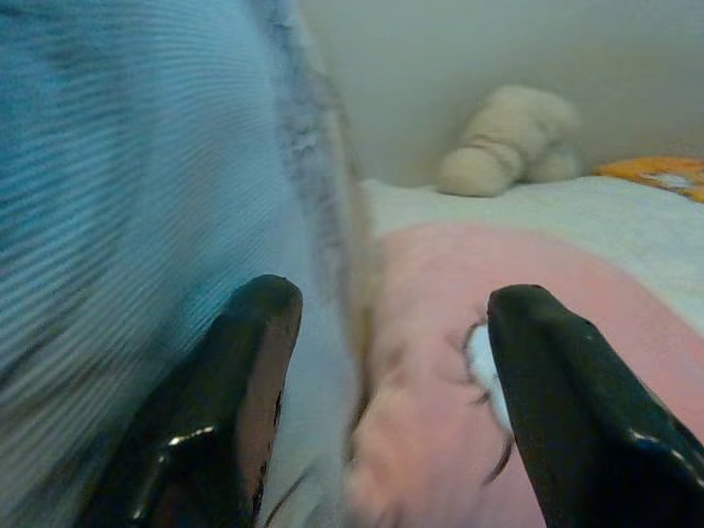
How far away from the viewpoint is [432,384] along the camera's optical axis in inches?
9.04

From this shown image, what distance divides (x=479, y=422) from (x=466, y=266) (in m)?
0.146

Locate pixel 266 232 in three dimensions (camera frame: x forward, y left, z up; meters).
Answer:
(0.126, 0.025, 0.010)

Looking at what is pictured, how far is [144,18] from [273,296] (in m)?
0.055

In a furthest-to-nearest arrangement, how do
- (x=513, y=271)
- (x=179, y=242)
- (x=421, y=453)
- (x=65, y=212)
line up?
(x=513, y=271)
(x=421, y=453)
(x=179, y=242)
(x=65, y=212)

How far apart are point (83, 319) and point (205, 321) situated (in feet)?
0.092

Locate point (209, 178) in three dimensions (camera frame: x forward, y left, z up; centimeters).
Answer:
(9.3, 3.0, 1.8)

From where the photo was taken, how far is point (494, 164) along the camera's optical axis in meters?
1.120

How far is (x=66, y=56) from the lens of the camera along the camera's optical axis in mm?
63

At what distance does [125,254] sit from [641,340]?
0.313 m

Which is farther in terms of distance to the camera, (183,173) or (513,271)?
(513,271)

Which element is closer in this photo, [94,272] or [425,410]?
[94,272]

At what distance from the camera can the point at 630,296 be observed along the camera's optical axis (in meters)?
0.340

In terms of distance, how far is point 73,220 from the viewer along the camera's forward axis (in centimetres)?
6.1

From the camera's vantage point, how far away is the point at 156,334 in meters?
0.075

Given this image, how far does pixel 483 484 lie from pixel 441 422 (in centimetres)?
3.1

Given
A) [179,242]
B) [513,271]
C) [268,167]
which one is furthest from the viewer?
[513,271]

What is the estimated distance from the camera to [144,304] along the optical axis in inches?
2.87

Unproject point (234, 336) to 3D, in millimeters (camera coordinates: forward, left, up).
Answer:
(75, 20, -12)

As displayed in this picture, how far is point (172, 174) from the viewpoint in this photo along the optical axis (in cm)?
7.9

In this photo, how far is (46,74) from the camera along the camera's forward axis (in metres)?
0.061

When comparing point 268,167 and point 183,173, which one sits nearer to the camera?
point 183,173
